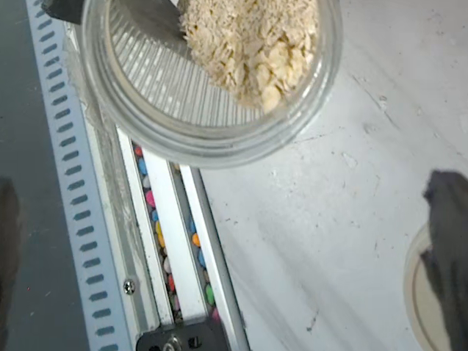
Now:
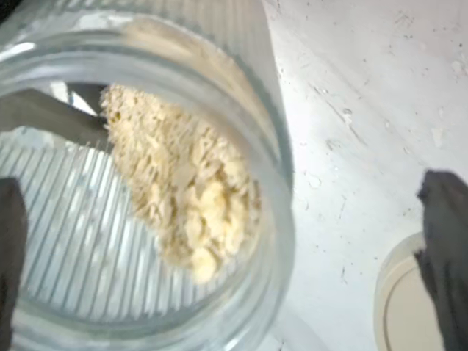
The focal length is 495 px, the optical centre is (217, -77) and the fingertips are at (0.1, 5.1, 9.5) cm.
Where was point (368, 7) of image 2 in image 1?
[404, 6]
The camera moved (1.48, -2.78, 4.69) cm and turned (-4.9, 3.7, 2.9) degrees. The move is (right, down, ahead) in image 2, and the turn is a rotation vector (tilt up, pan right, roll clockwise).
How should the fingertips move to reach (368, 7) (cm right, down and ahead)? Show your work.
Match in image 1: (404, 6)
Lens distortion: small
Corrected for the turn = (404, 6) rotated by (4.9, -3.7, -2.9) degrees = (369, -47)
Parallax in y = -47 − 7 = -54 px
Pixels from centre = -47 − (-77) = 30 px
Depth = (focal length × move down − pixels from centre × move ahead) / parallax = (495 × (-2.78) − 30 × 4.69) / (-54) = (-1376.1 − 140.7) / (-54) = -1516.8 / (-54) = 28.1 cm
Right of the camera ≈ 8.5 cm
Down from the camera ≈ 4.5 cm
Offset = (right, down, depth) − fingertips = (8.5, 4.5, 28.1) − (0.1, 5.1, 9.5) = (8.4, -0.6, 18.6) cm
Would the fingertips close on that exact spot? no
